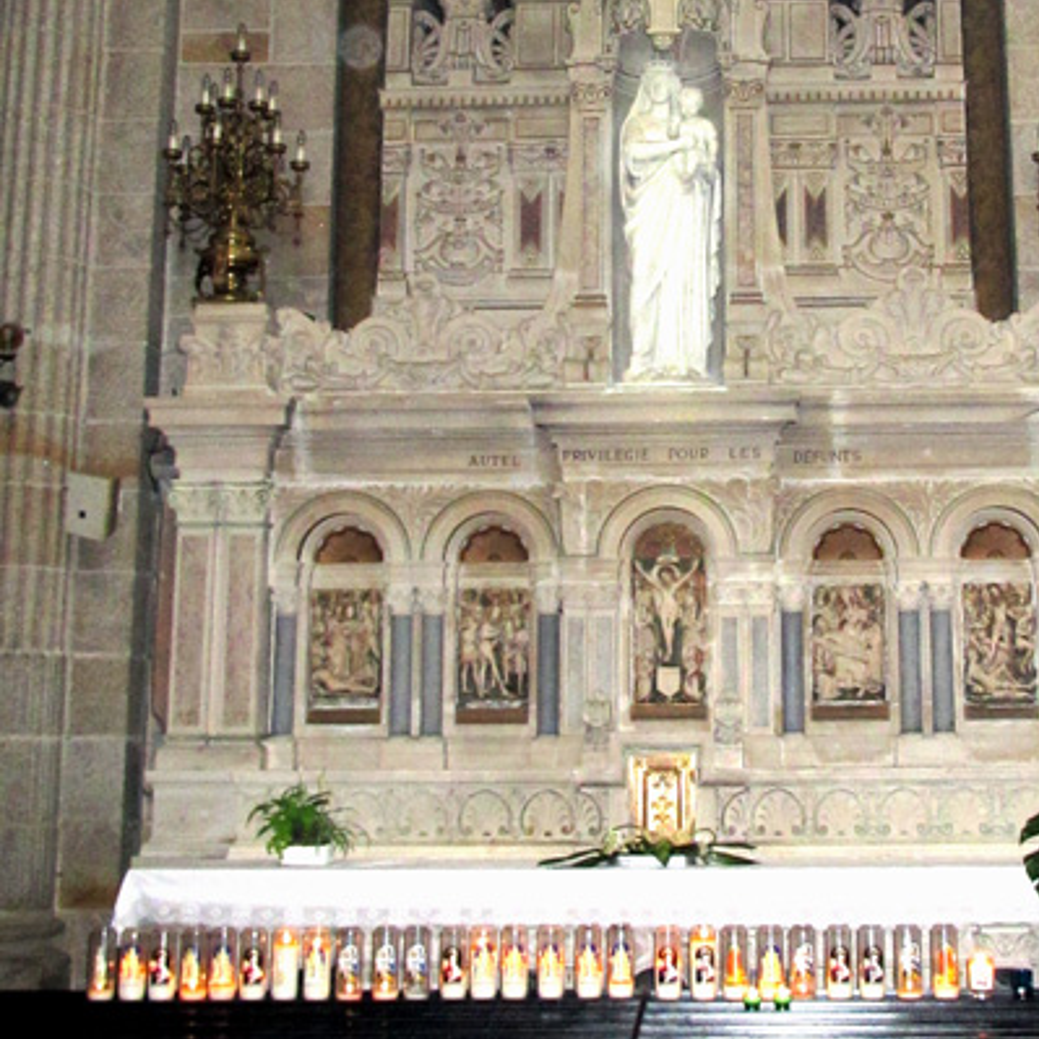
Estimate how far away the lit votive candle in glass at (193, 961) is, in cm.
779.9
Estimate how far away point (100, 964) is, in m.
7.77
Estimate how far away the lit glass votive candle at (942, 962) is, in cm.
770.7
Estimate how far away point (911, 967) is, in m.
7.73
